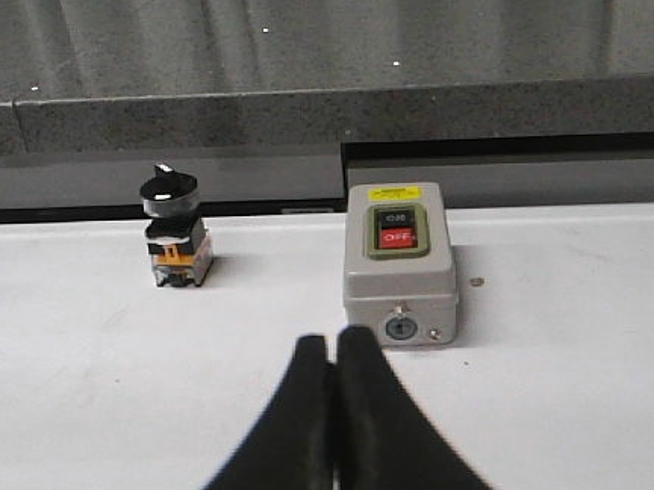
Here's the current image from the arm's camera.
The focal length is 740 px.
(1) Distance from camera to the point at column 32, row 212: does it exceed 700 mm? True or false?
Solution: False.
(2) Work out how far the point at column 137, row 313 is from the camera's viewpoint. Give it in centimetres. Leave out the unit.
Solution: 44.9
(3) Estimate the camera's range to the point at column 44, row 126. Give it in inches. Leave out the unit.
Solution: 20.1
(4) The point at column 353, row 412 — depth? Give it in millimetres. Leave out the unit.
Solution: 90
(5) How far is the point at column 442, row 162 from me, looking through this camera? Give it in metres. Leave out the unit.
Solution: 0.517
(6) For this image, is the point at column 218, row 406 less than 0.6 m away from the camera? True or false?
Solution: True.
